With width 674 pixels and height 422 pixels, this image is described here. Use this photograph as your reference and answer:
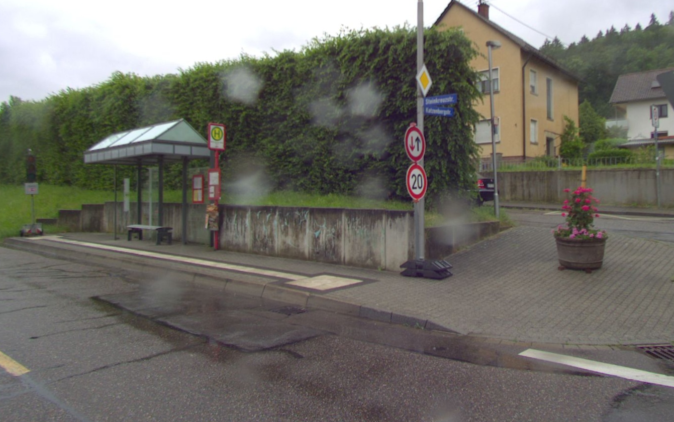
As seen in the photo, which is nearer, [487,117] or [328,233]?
[328,233]

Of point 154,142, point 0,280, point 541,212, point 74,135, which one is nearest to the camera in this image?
point 0,280

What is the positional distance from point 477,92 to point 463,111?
2.31ft

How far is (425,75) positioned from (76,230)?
14.7 m

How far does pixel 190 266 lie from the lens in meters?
9.95

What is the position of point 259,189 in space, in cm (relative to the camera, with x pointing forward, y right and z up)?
(1500, -228, 65)

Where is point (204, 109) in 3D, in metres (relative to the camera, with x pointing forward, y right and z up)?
(16.13, -4.23, 3.18)

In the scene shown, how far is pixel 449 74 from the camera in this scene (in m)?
9.95

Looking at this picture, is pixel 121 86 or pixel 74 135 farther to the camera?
pixel 74 135

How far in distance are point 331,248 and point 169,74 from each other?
1135 cm

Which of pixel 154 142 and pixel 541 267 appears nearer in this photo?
pixel 541 267

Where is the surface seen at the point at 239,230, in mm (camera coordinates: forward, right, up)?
(11872, -2273, -447)

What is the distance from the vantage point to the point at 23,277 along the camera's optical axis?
9834mm

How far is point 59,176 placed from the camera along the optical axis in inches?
981

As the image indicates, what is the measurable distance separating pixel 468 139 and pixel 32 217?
14732 millimetres

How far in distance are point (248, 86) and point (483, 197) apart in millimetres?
7610

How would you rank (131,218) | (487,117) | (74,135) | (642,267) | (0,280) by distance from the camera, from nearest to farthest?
1. (642,267)
2. (0,280)
3. (487,117)
4. (131,218)
5. (74,135)

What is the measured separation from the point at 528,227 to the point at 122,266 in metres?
8.98

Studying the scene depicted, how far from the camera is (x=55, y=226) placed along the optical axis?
1904 cm

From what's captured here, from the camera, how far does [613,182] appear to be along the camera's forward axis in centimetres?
1594

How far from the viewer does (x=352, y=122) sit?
39.2ft

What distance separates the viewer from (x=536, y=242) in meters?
9.62

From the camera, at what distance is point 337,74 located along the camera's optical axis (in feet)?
39.5
